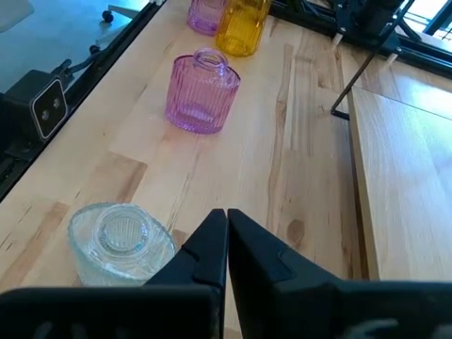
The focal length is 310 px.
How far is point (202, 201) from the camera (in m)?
0.291
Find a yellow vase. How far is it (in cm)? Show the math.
Location: (237, 19)
Edges: (221, 18), (262, 30)
Apparent span = √((262 - 221)² + (30 - 18)²) = 43 px
Actual span ≈ 6.1 cm
Depth = focal length × actual span / apparent span = 310 × 6.1 / 43 = 44.0 cm
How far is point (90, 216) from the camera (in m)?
0.181
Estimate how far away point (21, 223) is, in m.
0.241
